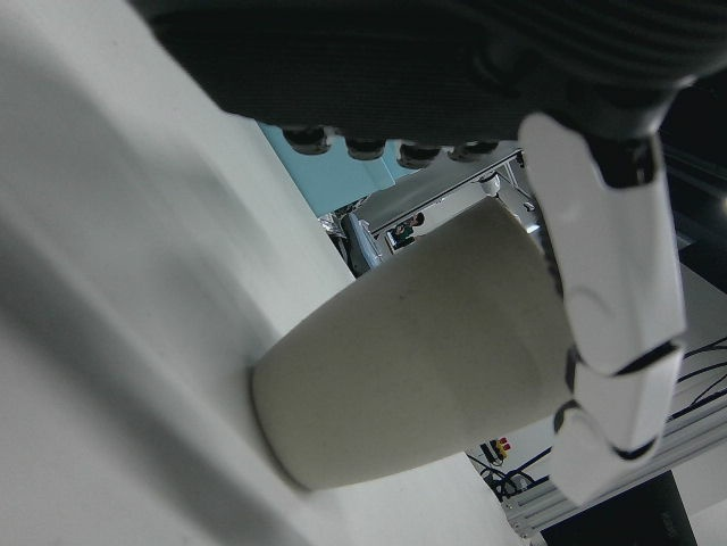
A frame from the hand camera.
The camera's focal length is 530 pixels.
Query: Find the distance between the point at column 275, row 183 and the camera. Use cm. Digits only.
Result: 42.6
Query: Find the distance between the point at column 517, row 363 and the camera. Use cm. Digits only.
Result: 15.2
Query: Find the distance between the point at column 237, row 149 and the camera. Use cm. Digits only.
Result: 36.1
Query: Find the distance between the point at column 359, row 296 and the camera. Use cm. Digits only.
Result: 17.6
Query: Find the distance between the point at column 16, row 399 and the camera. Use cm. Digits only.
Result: 9.5
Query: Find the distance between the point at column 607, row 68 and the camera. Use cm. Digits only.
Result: 6.2
